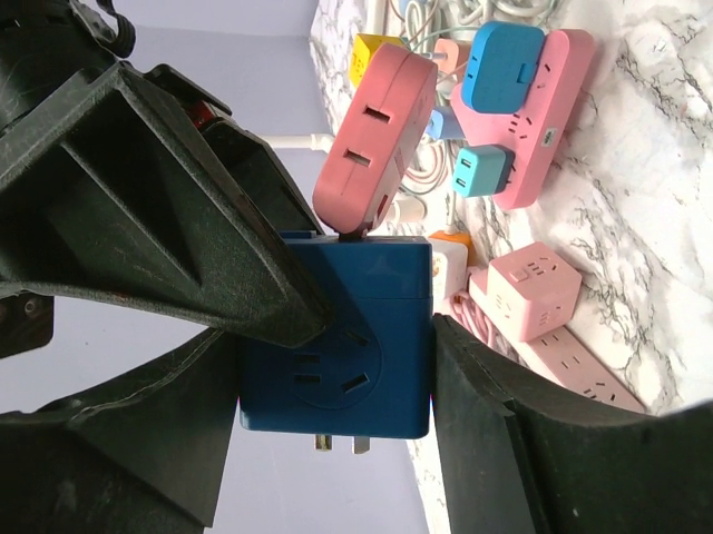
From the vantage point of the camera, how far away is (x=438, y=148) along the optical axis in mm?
579

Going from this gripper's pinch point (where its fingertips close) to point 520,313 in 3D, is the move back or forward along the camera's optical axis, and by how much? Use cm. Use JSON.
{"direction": "forward", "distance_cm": 23.2}

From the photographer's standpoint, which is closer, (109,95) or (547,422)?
(547,422)

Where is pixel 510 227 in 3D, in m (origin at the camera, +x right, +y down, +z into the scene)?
(0.165, -0.049, 0.475)

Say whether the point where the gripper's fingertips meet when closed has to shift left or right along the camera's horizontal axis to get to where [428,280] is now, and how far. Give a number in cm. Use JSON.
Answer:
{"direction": "right", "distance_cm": 2.6}

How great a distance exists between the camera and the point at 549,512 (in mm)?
65

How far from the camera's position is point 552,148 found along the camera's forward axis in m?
0.375

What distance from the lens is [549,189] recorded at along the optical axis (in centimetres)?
41.7

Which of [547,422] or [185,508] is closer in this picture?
[547,422]

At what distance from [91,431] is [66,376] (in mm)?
750

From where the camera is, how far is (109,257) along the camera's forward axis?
12.2cm

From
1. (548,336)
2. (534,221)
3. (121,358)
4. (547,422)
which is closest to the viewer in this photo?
(547,422)

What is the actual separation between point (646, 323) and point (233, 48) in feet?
3.103

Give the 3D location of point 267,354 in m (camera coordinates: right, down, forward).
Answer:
(-0.027, 0.025, 0.131)

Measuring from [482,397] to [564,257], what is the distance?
371 mm

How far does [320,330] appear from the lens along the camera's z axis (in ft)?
0.394

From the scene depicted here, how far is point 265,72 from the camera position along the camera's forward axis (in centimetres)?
95.4

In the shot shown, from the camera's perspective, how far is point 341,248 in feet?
0.408

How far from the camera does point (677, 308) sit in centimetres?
32.1

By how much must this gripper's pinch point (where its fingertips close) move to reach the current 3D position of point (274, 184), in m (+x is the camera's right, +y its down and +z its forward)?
(-0.030, -0.057, 0.038)

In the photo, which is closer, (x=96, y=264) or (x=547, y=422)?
(x=547, y=422)

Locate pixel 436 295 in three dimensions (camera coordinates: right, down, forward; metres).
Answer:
(0.086, 0.026, 0.488)

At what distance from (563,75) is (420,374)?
1.010ft

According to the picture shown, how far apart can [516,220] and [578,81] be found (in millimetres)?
155

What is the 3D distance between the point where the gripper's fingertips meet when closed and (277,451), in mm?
658

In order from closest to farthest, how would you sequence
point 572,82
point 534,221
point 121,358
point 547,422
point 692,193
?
point 547,422 → point 692,193 → point 572,82 → point 534,221 → point 121,358

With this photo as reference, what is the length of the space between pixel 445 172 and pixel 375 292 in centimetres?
48.0
